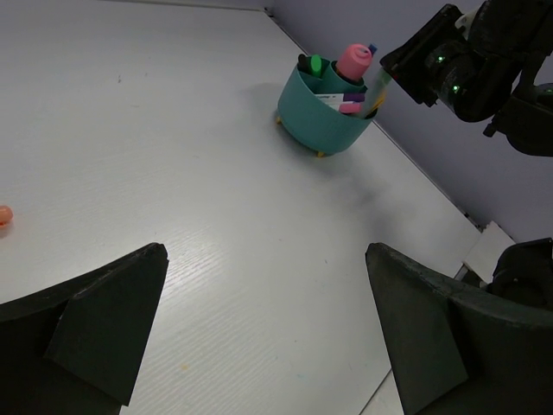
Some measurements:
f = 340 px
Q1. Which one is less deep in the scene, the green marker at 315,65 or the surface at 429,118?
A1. Should be the green marker at 315,65.

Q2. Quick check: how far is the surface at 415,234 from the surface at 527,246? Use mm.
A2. About 162 millimetres.

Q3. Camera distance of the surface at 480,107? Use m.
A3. It's 0.35 metres away.

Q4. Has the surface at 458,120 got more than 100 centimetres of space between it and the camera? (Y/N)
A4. N

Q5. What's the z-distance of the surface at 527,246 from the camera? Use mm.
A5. Close to 407 millimetres.

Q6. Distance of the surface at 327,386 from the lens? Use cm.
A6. Roughly 33 centimetres from the viewpoint.

